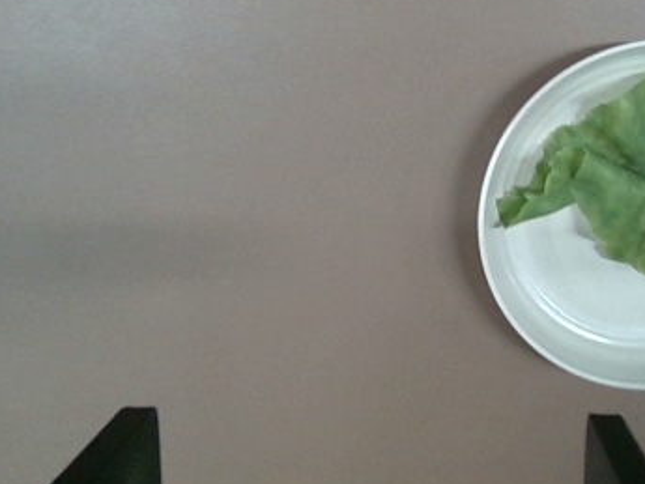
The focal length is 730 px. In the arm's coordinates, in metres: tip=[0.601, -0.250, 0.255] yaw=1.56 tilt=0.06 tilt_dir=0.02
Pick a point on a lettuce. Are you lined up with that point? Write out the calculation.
Lettuce: at (632, 172)
Spot straight below the gripper: (400, 215)
Offset right in the picture ≈ 0.129 m
Offset up in the picture ≈ 0.024 m
Picture right, in the arm's axes = (cos(yaw), sin(yaw)) = (cos(1.56), sin(1.56)) = (0.011, 1.000)
Picture up, in the arm's axes = (-sin(yaw), cos(yaw)) = (-1.000, 0.011)
Move = offset right × picture right + offset up × picture up = 0.129 × (0.011, 1.000) + 0.024 × (-1.000, 0.011) = (-0.023, 0.129) m
New position = tip + move = (0.601, -0.250) + (-0.023, 0.129) = (0.578, -0.121) m
Length of the move = √((-0.023)² + 0.129²) = 0.131 m
Lined up (within 0.02 m)? 0.131 ≥ 0.02, so no
